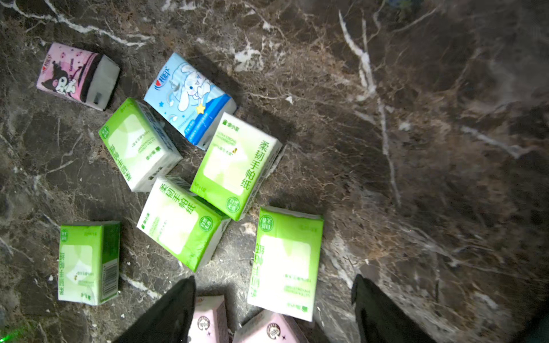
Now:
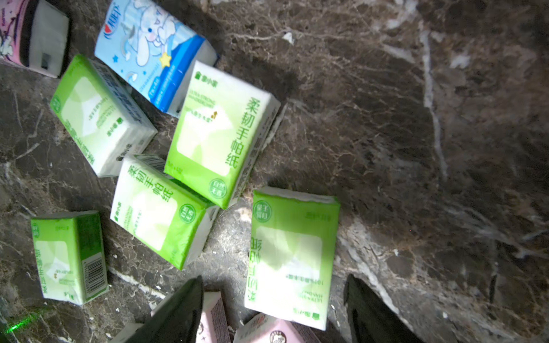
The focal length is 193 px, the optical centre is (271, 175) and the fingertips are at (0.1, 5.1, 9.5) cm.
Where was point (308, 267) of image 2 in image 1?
[300, 267]
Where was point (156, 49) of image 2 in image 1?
[194, 100]
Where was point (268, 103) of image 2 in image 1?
[274, 144]
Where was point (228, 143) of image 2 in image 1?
[243, 171]
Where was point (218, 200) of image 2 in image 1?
[232, 214]
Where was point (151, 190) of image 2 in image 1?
[177, 204]
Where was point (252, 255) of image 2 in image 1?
[256, 259]
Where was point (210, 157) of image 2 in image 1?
[229, 181]
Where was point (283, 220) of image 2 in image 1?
[282, 230]
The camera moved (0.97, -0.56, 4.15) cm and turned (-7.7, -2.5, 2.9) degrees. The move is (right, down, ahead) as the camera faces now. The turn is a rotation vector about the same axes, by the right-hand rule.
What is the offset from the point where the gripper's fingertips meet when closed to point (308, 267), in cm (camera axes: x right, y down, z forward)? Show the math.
Same point in image 1: (300, 267)
Lens distortion: small
With the camera's turn undone = (300, 267) rotated by (7.7, 2.5, -2.9) degrees = (311, 236)
Parallax in y = 236 − 267 = -31 px
Pixels from centre = 236 − 175 = 61 px
Depth = (focal length × move down − pixels from centre × move ahead) ÷ parallax = (193 × (-0.56) − 61 × 4.15) ÷ (-31) = (-108.08 − 253.15) ÷ (-31) = -361.23 ÷ (-31) = 11.7 cm
Right of the camera ≈ 2.2 cm
Down from the camera ≈ 5.1 cm
From the fingertips = (right, down, depth) − fingertips = (2.2, 5.1, 11.7) − (0.1, 5.1, 9.5) = (2.1, 0.0, 2.2) cm
Between the fingers? no
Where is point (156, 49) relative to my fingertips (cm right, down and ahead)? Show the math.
Same point in image 1: (194, 100)
Lens distortion: small
With the camera's turn undone = (194, 100) rotated by (7.7, 2.5, -2.9) degrees = (195, 74)
Parallax in x = 195 − 156 = 39 px
Pixels from centre = 195 − 271 = -76 px
Depth = (focal length × move right − pixels from centre × move ahead) ÷ parallax = (193 × 0.97 − (-76) × 4.15) ÷ 39 = (187.21 − (-315.4)) ÷ 39 = 502.61 ÷ 39 = 12.9 cm
Right of the camera ≈ -7.7 cm
Down from the camera ≈ -7.9 cm
From the fingertips = (right, down, depth) − fingertips = (-7.7, -7.9, 12.9) − (0.1, 5.1, 9.5) = (-7.8, -13.0, 3.4) cm
Between the fingers? no
